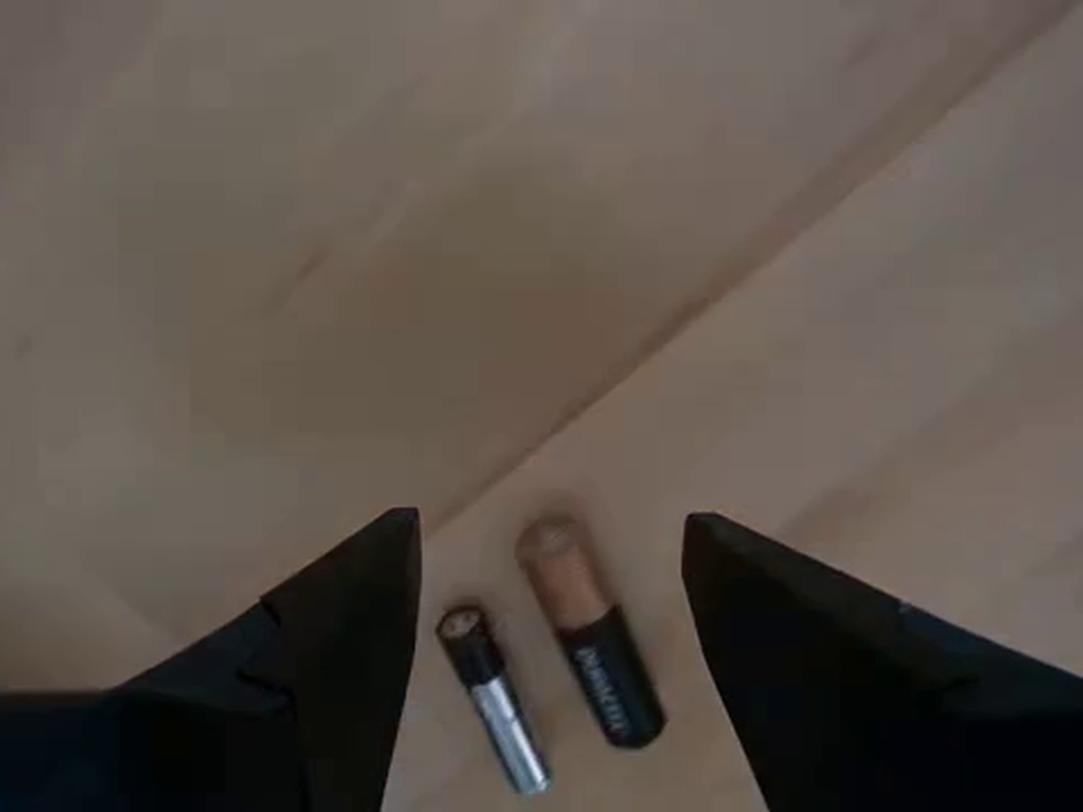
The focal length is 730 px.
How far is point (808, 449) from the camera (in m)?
0.14
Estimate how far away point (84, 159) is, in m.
0.11
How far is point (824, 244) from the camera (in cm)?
12.9
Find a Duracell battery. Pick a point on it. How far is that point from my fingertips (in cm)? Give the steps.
Where the fingertips would meet: at (551, 541), depth ≈ 11.0 cm
Duracell battery: at (585, 616), depth ≈ 14.7 cm
Ahead = object depth - fingertip depth = 14.7 - 11.0 = 3.7 cm
Right of the fingertips ≈ 1.0 cm
Down from the fingertips ≈ 2.2 cm
Distance = √(ahead² + right² + down²) = √(3.7² + 1.0² + 2.2²) = 4.4 cm
